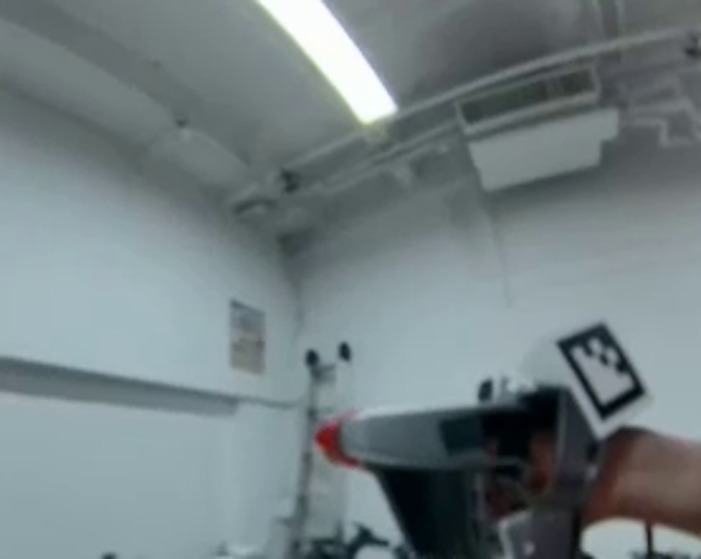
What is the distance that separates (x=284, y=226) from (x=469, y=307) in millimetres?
1741

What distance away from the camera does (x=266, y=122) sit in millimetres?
2803

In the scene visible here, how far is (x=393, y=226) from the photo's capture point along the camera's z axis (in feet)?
11.532

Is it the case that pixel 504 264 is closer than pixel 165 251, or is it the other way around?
pixel 165 251

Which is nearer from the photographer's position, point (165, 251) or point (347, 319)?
point (165, 251)

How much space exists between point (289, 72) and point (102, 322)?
1941mm

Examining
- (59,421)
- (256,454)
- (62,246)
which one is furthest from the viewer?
(256,454)

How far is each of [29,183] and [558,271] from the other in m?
3.361

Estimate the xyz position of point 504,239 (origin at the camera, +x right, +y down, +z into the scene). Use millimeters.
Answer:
(1155, -331, 3078)

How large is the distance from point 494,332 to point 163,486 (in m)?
2.522

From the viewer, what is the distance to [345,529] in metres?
2.655

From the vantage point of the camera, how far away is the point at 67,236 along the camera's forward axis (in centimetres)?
177.0

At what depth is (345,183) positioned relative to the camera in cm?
312.7

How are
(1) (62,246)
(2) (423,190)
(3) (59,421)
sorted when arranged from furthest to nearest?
(2) (423,190) → (1) (62,246) → (3) (59,421)

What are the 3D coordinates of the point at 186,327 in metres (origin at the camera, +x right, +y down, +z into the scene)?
(-1.066, 0.280, 2.370)

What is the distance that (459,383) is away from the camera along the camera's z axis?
2.817 m

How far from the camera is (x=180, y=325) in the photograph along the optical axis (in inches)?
92.01

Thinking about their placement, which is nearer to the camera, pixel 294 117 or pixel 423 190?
pixel 294 117

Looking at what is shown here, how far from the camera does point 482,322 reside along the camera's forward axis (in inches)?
114.99

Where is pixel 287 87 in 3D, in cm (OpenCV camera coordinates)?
(-34.8, -128.3, 257.6)

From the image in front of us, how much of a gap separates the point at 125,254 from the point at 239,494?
1.899 meters

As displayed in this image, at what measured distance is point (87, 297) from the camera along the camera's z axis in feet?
5.816

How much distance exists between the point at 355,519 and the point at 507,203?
8.936ft
